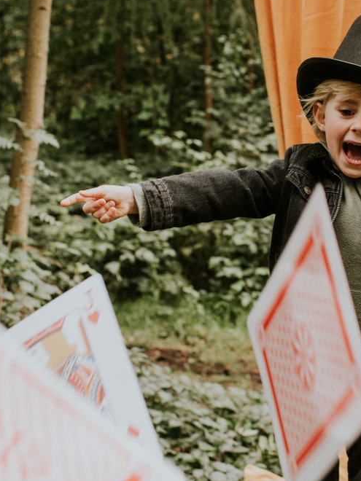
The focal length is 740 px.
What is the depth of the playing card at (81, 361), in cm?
89.5
